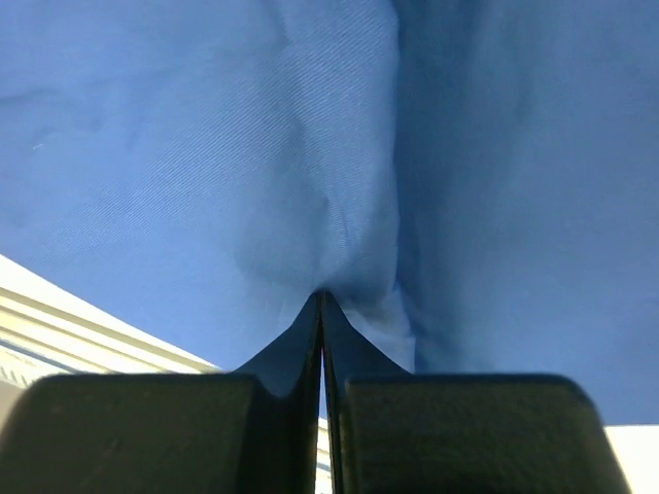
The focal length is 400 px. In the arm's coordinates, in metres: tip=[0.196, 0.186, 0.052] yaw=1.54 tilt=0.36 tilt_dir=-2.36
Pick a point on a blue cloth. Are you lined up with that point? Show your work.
Blue cloth: at (440, 164)
Spot straight below the gripper: (340, 254)
Gap right in the image ≈ 0.036 m
Gap up in the image ≈ 0.045 m
Image right, in the arm's axes = (cos(yaw), sin(yaw)) = (cos(1.54), sin(1.54)) = (0.031, 1.000)
Image up, in the arm's axes = (-sin(yaw), cos(yaw)) = (-1.000, 0.031)
Move = gap right × image right + gap up × image up = 0.036 × (0.031, 1.000) + 0.045 × (-1.000, 0.031) = (-0.044, 0.037) m
Goal = tip + move = (0.196, 0.186) + (-0.044, 0.037) = (0.152, 0.223) m
Distance to move = √((-0.044)² + 0.037²) = 0.057 m
Lined up (within 0.02 m)? 0.057 ≥ 0.02, so no
